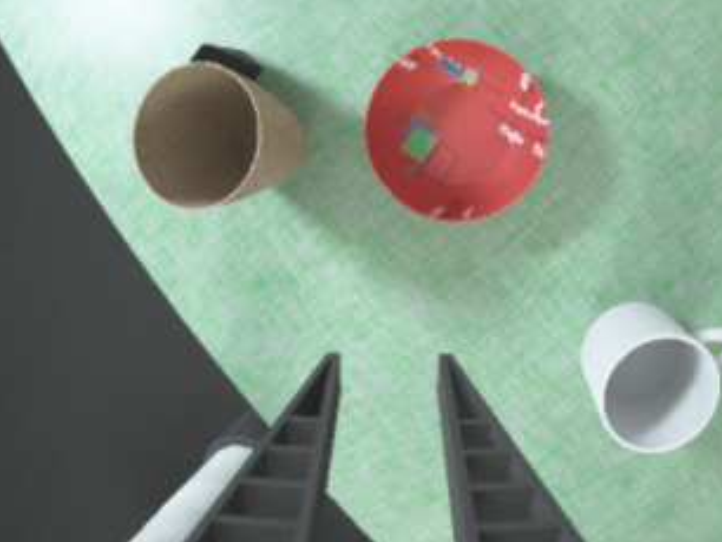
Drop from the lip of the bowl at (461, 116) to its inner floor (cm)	4.4
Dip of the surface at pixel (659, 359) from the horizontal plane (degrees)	0
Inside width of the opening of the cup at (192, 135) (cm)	9.4
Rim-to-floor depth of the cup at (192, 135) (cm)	14.5
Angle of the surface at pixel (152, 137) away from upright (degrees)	3
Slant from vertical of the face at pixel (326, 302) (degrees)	90
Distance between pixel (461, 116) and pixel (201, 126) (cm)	20.9
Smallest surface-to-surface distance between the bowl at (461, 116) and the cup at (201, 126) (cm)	5.2
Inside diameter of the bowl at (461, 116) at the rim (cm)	13.6
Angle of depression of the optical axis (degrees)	74
